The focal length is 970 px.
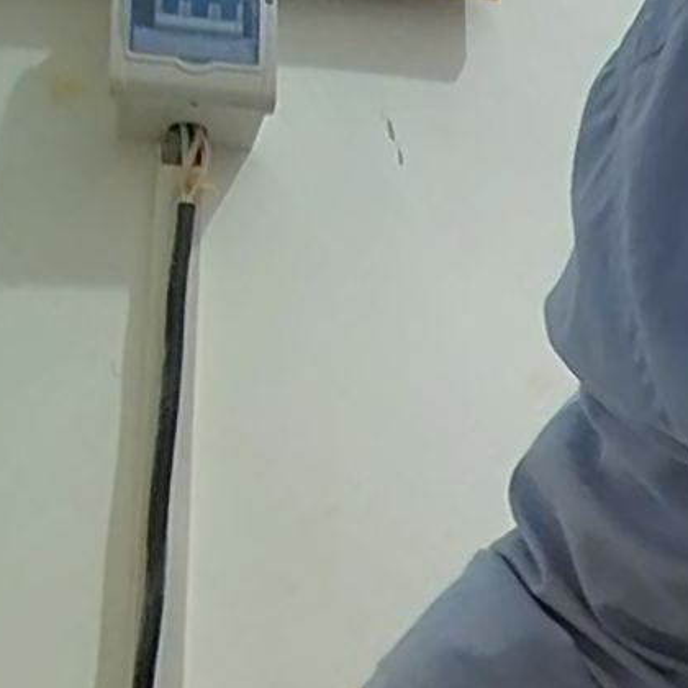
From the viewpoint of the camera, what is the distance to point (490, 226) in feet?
2.31

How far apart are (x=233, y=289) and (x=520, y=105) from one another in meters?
0.27

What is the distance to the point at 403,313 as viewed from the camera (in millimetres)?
669

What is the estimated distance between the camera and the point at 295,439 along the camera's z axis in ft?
2.03

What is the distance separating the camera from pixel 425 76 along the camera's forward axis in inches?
28.69

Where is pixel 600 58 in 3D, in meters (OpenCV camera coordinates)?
(0.203, -0.227, 0.769)

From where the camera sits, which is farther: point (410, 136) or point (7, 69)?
point (410, 136)

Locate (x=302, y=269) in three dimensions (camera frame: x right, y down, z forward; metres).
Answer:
(-0.028, -0.050, 0.647)

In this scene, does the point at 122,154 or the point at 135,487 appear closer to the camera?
the point at 135,487

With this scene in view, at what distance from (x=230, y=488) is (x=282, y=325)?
0.11 meters

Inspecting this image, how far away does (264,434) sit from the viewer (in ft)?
2.00

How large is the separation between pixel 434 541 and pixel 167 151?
31.2 cm

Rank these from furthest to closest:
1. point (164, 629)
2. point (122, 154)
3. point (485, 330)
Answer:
point (485, 330)
point (122, 154)
point (164, 629)

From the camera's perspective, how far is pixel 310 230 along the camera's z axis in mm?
659

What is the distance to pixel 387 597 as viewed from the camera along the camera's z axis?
631 mm

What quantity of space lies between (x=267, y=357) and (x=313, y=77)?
0.20m

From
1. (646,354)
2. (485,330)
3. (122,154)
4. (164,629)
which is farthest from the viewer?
(485,330)

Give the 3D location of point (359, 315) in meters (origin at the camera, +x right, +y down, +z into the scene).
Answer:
(0.010, -0.019, 0.653)

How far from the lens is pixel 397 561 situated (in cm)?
63.9

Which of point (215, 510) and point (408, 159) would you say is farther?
point (408, 159)

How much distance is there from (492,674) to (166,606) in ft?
0.87

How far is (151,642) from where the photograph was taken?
537mm

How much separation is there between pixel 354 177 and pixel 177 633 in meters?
0.33
